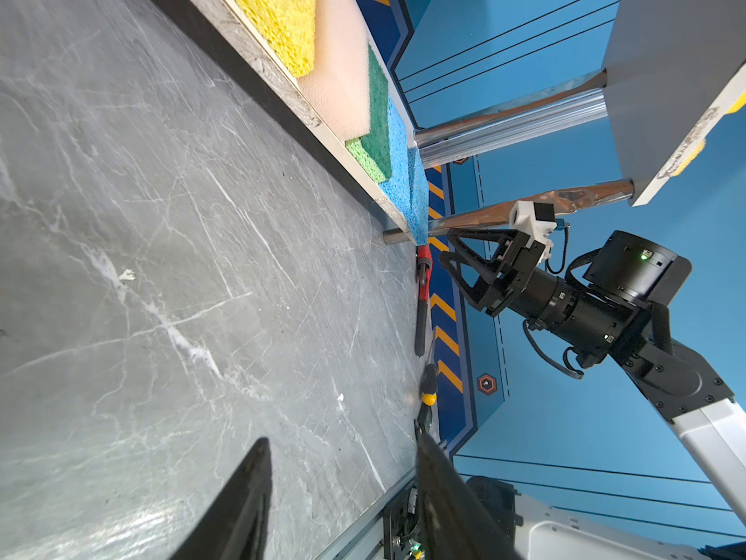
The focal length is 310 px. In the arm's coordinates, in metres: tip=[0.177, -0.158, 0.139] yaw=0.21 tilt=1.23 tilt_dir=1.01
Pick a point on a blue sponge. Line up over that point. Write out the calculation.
Blue sponge: at (401, 187)
Where the gripper would land: (111, 423)
Offset right in the picture ≈ 0.237 m
Offset up in the picture ≈ 0.220 m
Picture right, in the arm's axes = (cos(yaw), sin(yaw)) = (cos(0.21), sin(0.21)) = (0.978, 0.208)
Picture up, in the arm's axes = (-sin(yaw), cos(yaw)) = (-0.208, 0.978)
Move = offset right × picture right + offset up × picture up = 0.237 × (0.978, 0.208) + 0.220 × (-0.208, 0.978) = (0.186, 0.264) m
Target = tip + move = (0.177, -0.158) + (0.186, 0.264) = (0.363, 0.106) m
Distance to move = √(0.186² + 0.264²) = 0.323 m
Lined up before moving (within 0.02 m)? 0.323 ≥ 0.02, so no
